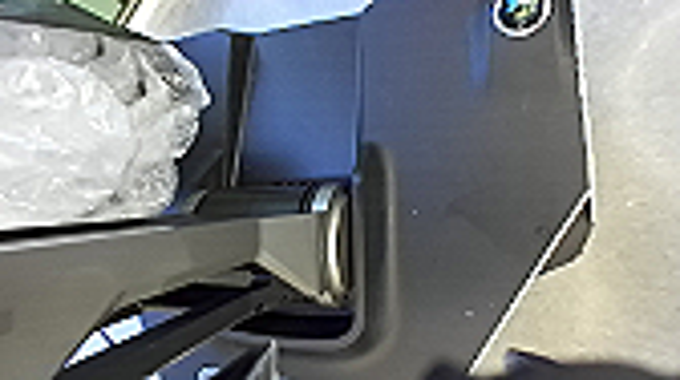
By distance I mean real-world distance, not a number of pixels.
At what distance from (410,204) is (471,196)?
0.198ft

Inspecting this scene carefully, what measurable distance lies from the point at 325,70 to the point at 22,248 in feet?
1.385

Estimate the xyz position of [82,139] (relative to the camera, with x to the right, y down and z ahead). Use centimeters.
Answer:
(-20.2, -4.0, 28.8)

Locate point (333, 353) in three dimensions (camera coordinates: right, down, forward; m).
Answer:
(-0.005, 0.166, 0.368)

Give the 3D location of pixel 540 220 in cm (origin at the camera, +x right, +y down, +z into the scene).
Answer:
(20.0, 3.0, 36.3)

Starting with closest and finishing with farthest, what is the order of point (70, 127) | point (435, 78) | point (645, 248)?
point (70, 127) < point (435, 78) < point (645, 248)

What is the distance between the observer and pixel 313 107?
48.7 centimetres

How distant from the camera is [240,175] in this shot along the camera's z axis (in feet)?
1.657

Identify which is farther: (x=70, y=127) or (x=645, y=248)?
(x=645, y=248)

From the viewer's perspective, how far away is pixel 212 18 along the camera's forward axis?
98.6cm

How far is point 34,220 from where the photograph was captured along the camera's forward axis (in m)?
0.285

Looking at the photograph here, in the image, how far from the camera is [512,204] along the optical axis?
34.6 cm

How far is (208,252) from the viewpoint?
0.701 feet

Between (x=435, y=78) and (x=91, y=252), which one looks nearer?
(x=91, y=252)

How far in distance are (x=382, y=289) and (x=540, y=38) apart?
30.3 centimetres

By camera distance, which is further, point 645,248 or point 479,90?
point 645,248

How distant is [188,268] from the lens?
19.9 cm

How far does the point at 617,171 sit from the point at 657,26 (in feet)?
0.765

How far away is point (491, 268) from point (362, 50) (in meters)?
0.288

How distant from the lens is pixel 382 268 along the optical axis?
37.5cm

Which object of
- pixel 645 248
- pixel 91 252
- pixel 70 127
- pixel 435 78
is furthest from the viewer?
pixel 645 248

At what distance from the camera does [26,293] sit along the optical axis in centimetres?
13.9

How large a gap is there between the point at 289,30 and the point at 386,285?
39.8 centimetres
